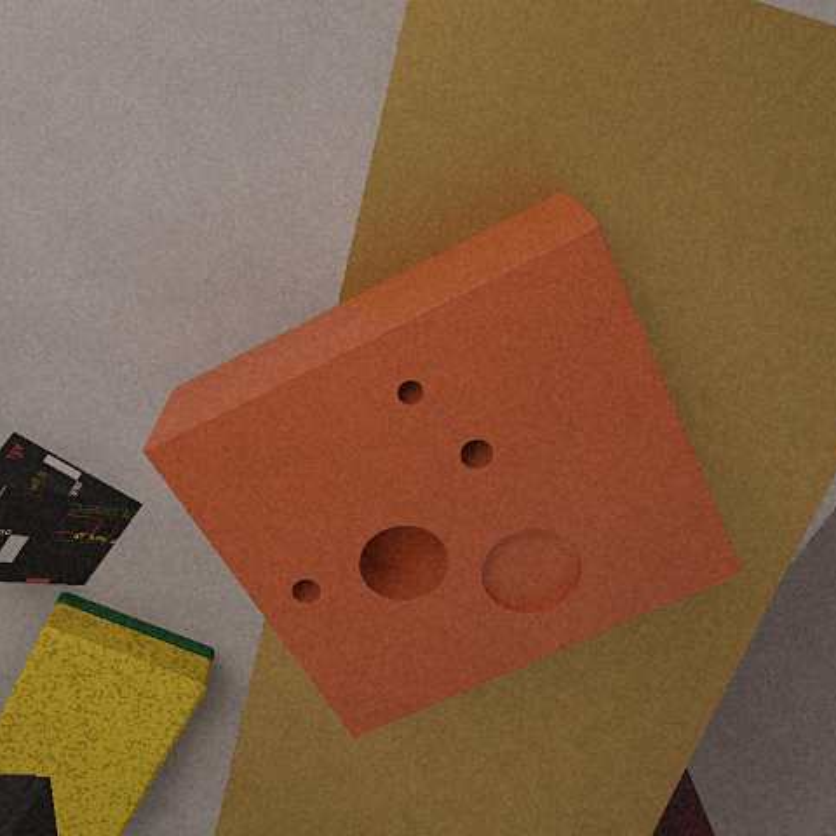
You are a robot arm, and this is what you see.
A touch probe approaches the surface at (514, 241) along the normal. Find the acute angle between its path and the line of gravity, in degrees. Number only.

90

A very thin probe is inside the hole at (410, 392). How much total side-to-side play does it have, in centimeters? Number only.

0.8

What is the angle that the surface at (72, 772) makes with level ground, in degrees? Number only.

0

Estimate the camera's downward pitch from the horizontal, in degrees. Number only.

65

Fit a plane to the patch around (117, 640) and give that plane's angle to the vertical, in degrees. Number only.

0

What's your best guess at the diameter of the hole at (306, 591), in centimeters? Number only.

0.9

